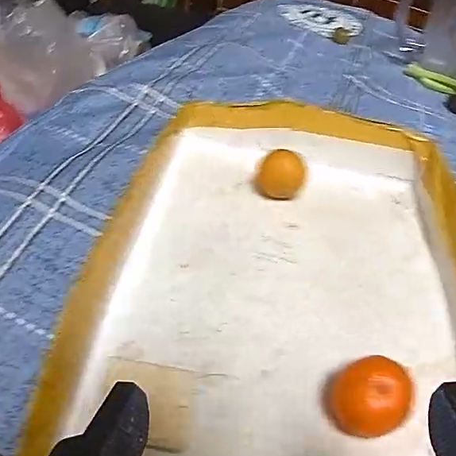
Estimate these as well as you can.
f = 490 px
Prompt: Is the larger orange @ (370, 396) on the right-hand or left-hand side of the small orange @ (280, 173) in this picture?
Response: Right

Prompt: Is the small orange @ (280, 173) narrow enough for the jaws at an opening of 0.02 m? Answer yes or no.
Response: No

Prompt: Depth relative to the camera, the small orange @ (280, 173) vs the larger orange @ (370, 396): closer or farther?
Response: Farther

